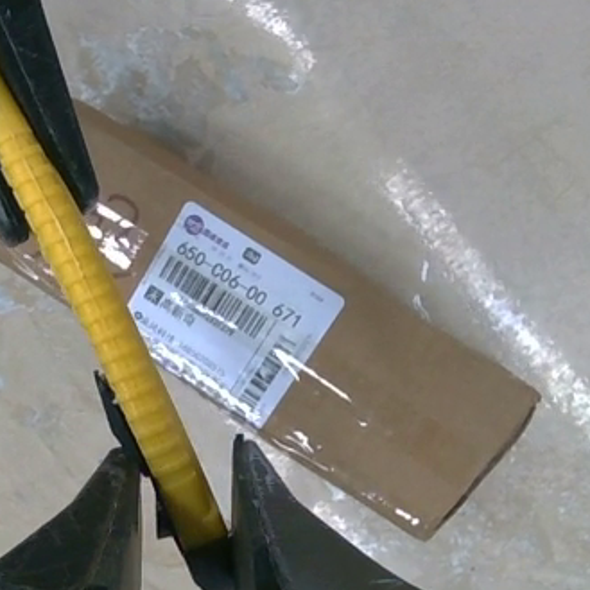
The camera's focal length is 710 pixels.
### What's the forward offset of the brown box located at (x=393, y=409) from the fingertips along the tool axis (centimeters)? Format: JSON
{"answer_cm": 8.3}

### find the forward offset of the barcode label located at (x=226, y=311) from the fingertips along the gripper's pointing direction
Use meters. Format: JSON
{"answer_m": 0.120}

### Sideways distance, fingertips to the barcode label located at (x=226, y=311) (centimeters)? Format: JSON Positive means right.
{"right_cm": 1.4}

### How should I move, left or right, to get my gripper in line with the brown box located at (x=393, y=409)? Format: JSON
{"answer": "right"}

